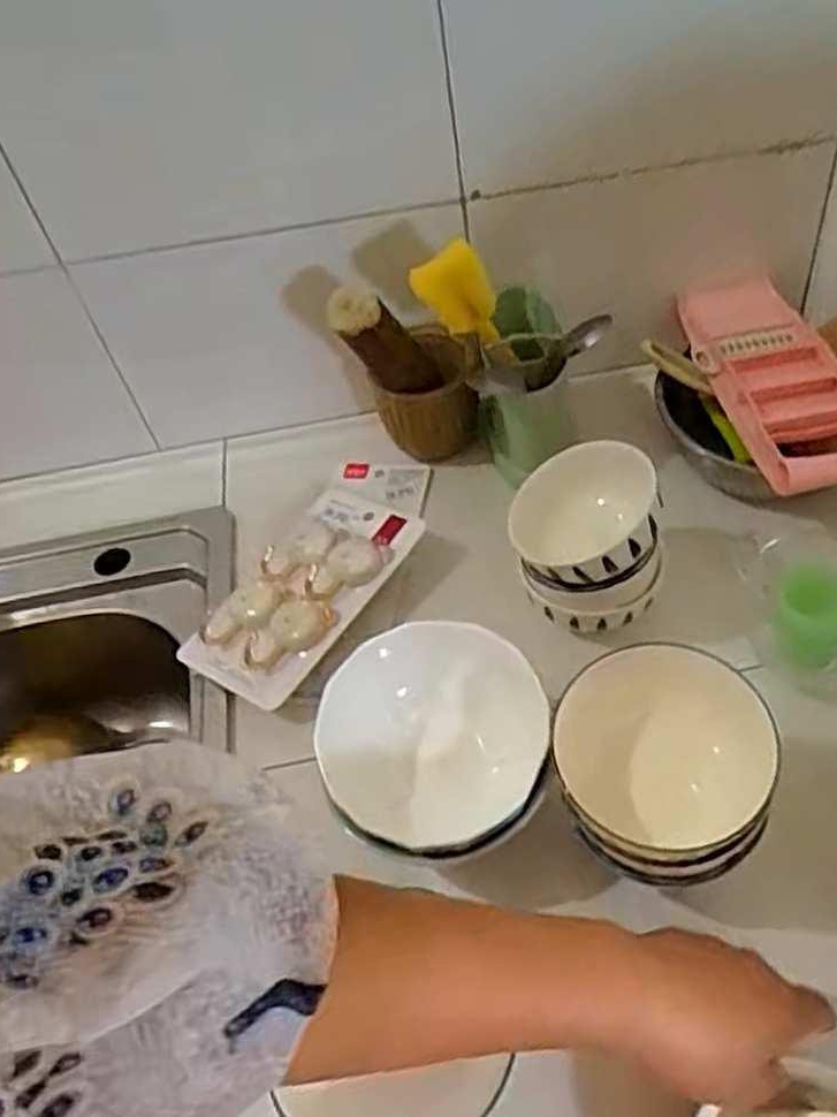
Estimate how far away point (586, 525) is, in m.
0.595
